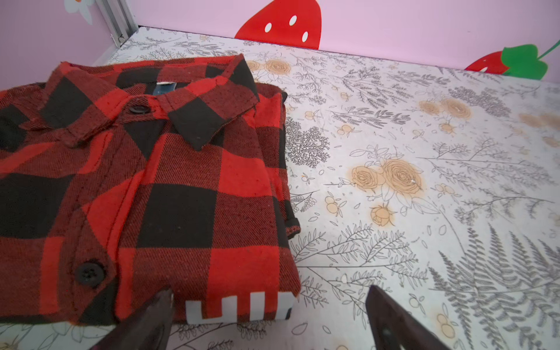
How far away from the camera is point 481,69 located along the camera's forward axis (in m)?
0.361

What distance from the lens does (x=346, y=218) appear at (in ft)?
0.557

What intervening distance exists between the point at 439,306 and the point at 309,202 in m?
0.114

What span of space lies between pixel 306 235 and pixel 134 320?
119 mm

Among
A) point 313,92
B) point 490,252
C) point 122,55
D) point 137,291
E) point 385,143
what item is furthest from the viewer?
point 122,55

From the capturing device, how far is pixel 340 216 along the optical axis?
17.1cm

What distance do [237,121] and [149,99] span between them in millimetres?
69

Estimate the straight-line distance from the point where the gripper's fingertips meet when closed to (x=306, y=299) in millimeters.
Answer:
55

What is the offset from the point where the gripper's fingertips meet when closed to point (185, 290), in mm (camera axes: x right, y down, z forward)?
(-45, 2, 8)

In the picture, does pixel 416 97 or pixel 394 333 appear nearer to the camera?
pixel 394 333

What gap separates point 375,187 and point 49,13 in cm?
48.5

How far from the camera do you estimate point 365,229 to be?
0.166 meters

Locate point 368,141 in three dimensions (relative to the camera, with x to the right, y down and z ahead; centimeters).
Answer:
(10.7, -4.2, 22.0)

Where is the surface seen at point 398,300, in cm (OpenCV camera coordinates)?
(4.8, 4.3, 7.5)

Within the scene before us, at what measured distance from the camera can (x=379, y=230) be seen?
16.6 cm

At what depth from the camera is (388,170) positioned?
0.200 m

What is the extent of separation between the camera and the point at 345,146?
0.213m

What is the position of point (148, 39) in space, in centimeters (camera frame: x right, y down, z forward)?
(-20.1, -21.3, 31.4)

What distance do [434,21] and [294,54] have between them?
229 millimetres

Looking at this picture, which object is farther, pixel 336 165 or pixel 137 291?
pixel 336 165

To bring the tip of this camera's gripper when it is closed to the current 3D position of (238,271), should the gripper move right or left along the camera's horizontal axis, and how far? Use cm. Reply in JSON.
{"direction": "left", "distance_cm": 1.9}

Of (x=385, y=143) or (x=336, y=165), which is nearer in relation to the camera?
(x=336, y=165)

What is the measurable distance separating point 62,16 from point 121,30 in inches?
2.74

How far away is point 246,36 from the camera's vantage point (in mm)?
344

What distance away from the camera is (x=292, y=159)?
200 millimetres

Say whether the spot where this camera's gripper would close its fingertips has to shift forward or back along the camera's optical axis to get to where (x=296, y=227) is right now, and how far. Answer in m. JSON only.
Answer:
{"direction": "forward", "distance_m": 0.045}

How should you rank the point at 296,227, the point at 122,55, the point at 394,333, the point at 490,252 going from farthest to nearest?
the point at 122,55 > the point at 490,252 > the point at 296,227 > the point at 394,333
